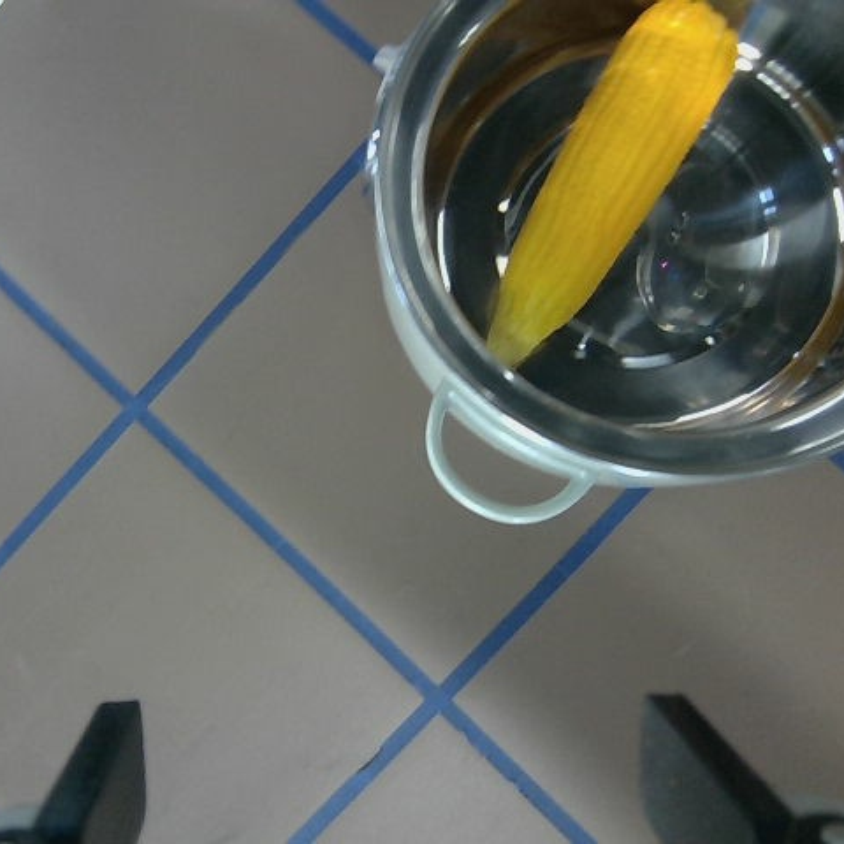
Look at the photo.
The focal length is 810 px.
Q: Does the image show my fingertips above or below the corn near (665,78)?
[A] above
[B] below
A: B
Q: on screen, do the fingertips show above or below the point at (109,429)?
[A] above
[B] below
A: B
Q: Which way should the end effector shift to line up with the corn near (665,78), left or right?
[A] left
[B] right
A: B
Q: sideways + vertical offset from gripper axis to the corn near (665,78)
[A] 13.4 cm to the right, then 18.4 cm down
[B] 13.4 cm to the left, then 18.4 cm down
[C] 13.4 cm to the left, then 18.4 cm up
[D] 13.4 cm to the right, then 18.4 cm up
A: D
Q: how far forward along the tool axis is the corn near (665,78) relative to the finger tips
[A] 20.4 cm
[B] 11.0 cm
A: A
